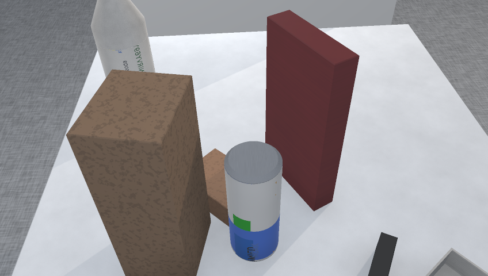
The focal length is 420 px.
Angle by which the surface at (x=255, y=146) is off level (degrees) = 0
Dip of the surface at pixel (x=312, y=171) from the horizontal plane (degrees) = 90
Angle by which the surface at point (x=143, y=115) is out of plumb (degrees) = 90
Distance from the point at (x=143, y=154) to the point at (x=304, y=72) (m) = 0.182
